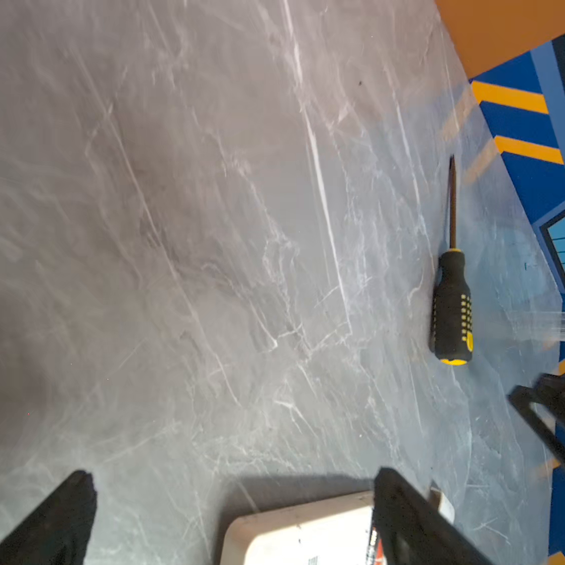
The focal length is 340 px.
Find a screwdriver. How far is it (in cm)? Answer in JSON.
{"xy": [450, 336], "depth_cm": 27.9}
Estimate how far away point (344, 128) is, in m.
0.227
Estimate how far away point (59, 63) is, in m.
0.122
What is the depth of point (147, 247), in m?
0.141
